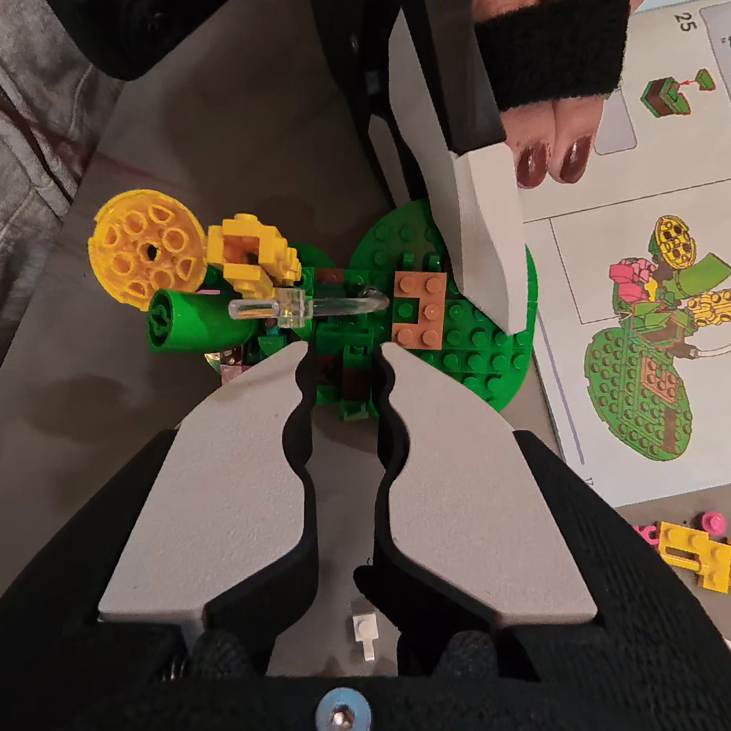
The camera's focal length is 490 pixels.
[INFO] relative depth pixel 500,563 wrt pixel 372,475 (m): -0.111
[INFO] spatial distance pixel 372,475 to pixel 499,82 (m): 0.130
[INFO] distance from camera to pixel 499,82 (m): 0.134
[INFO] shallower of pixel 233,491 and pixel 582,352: pixel 233,491
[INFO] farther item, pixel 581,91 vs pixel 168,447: pixel 581,91
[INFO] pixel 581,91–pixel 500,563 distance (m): 0.126
